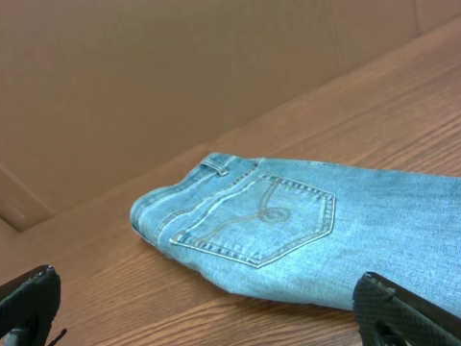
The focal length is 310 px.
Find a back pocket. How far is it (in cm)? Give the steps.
Location: (269, 217)
Edges: (203, 250), (323, 190)
Apparent size = sqrt((323 - 203)**2 + (250 - 190)**2) = 134 px
True size ~ 13.2 cm
Distance from the camera = focal length * true size / apparent size = 310 * 13.2 / 134 = 30.5 cm
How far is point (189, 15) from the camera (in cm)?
49.9
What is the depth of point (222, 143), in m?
0.576
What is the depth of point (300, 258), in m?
0.246
